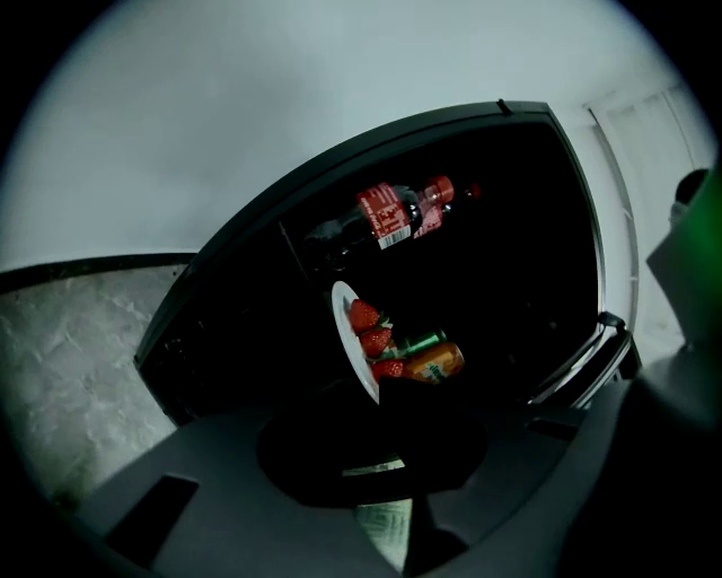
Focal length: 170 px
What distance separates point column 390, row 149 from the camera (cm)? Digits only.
10.9

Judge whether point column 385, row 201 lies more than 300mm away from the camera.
no

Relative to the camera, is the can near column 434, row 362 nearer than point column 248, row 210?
no

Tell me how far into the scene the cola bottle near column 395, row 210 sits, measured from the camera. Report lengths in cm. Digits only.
12.5

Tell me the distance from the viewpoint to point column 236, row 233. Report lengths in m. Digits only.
0.125

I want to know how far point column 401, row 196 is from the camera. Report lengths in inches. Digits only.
4.9

